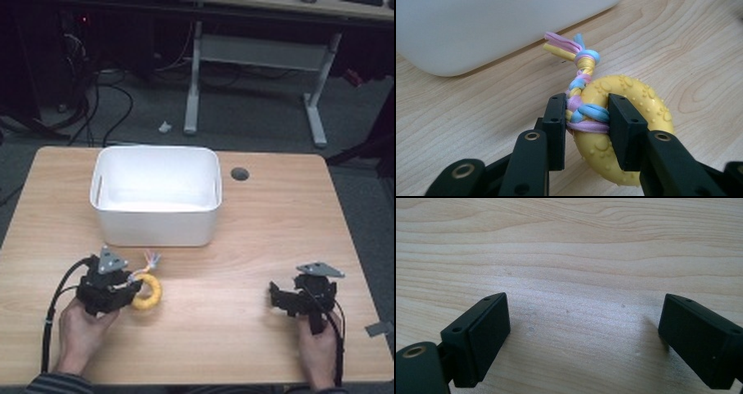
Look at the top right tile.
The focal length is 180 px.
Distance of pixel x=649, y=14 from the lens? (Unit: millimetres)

Around 231 millimetres.

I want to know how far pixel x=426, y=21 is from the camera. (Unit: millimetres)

Approximately 109 millimetres.

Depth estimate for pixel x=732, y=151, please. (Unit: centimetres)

That's 15.5 centimetres.

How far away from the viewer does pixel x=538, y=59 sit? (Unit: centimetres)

Around 18.5 centimetres.

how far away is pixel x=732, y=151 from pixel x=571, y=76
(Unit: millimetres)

Estimated: 159 millimetres.

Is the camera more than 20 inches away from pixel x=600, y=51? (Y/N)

N

